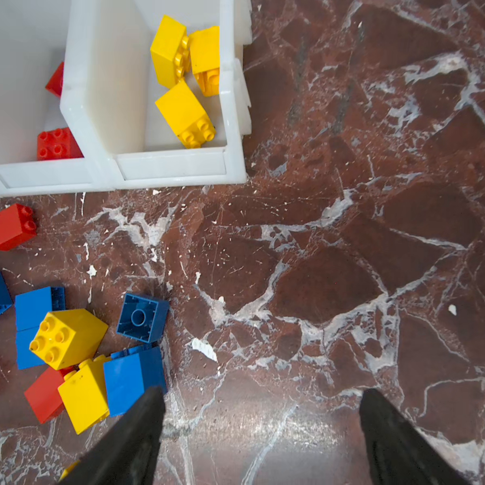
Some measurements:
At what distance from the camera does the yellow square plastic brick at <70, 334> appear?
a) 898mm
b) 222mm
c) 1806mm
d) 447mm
b)
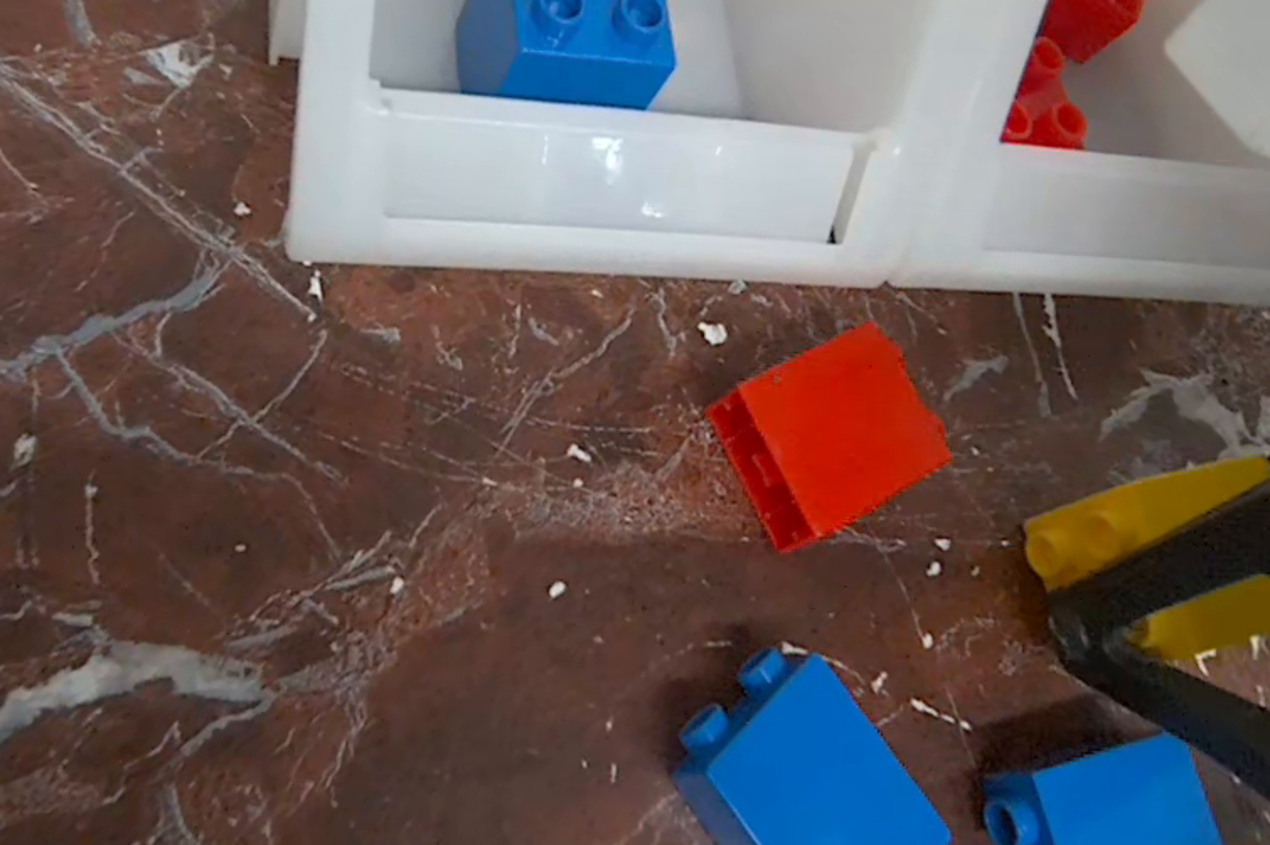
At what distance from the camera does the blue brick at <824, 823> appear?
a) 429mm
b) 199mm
b)
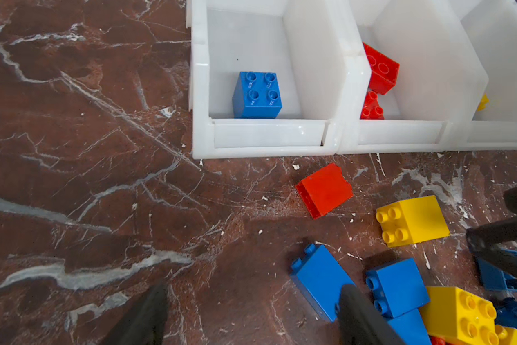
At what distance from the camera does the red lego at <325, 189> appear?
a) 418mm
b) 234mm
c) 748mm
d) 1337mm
b)
